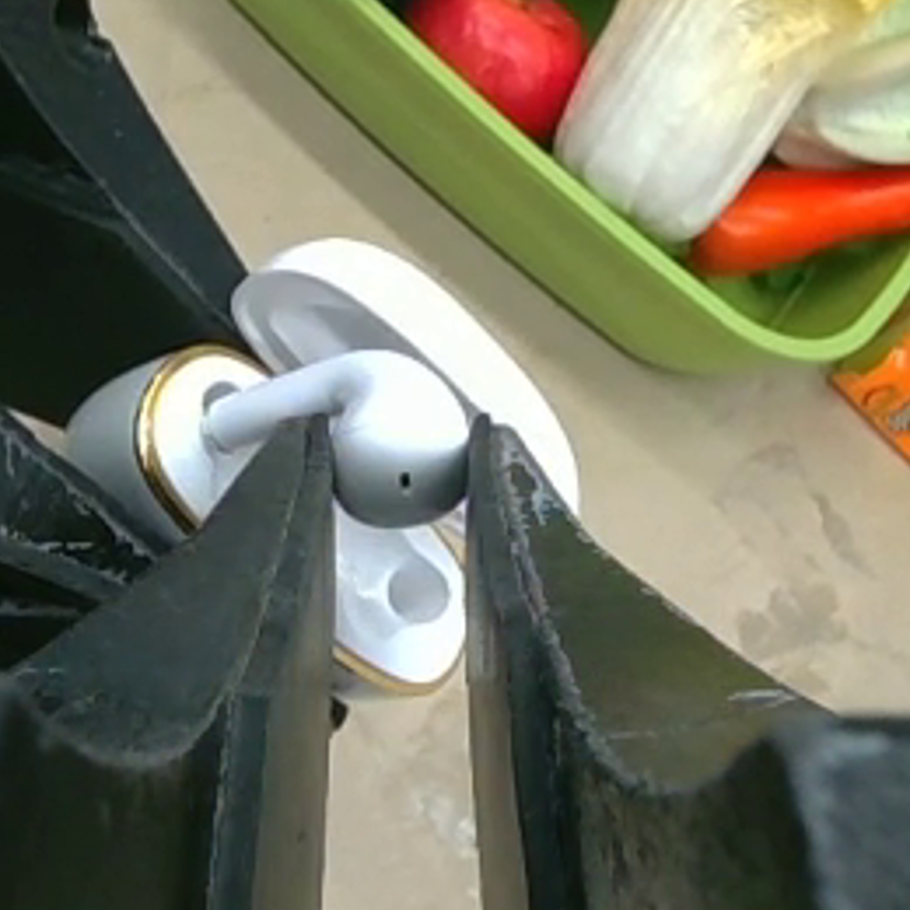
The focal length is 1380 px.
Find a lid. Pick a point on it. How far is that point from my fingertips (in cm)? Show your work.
Where the fingertips would meet: at (399, 449), depth ≈ 14.9 cm
Lid: at (327, 299), depth ≈ 15.4 cm
Forward = object depth - fingertip depth = 15.4 - 14.9 = 0.5 cm
Right of the fingertips ≈ -0.8 cm
Down from the fingertips ≈ -1.6 cm
Straight-line distance = sqrt(forward^2 + right^2 + down^2) = sqrt(0.5^2 + (-0.8)^2 + (-1.6)^2) = 1.9 cm
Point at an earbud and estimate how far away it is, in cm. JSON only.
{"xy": [397, 418], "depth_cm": 14.0}
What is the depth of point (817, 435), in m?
0.61
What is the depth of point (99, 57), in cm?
15.9
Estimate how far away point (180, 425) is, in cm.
15.0
